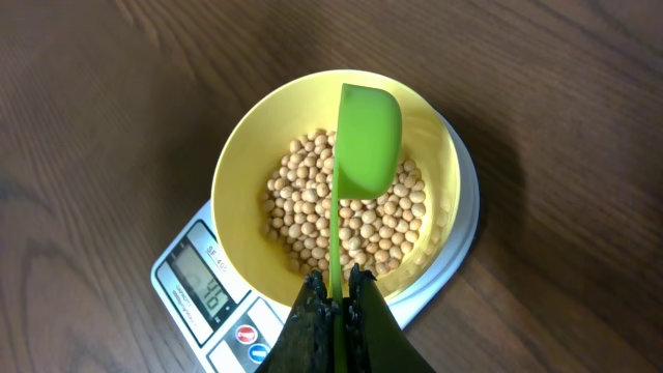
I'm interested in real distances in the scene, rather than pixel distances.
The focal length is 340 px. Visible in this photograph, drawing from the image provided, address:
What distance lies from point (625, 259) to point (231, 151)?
22.5 centimetres

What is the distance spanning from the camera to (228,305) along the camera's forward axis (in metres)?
0.216

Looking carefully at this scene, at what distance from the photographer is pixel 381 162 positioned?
0.123 m

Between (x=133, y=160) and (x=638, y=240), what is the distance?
375mm

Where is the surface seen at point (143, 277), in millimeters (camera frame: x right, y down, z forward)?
(-145, 73, 262)

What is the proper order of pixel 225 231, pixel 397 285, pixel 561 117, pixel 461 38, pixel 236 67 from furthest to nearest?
pixel 236 67, pixel 461 38, pixel 561 117, pixel 225 231, pixel 397 285

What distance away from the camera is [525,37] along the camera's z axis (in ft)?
0.799

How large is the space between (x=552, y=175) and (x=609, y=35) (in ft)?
0.365

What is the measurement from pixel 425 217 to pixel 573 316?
0.334 ft

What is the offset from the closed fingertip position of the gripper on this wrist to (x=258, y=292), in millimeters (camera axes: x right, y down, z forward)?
(-30, 13, 53)

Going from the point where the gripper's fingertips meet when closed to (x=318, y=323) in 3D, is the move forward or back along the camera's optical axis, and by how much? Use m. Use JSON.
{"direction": "back", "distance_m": 0.023}

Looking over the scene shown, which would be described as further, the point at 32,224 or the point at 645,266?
the point at 32,224

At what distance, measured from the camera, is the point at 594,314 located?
0.596 feet

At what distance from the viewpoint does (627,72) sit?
218 mm

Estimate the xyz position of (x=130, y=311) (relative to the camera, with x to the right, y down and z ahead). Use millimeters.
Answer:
(-152, 97, 256)

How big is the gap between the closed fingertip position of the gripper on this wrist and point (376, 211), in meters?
0.094

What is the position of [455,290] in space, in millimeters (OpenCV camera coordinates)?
(77, 64, 203)

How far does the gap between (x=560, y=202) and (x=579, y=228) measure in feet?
0.058

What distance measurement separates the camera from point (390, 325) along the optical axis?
64 millimetres

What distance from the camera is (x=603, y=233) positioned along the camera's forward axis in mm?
193

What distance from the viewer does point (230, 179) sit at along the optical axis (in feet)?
0.584

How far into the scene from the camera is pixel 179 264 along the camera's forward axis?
237 mm

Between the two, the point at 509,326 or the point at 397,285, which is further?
the point at 509,326

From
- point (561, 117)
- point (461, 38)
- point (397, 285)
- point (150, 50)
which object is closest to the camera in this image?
point (397, 285)

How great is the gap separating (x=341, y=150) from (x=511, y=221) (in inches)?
5.59

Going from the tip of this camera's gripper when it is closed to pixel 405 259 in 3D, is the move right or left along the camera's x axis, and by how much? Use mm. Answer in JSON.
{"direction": "right", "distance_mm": 40}
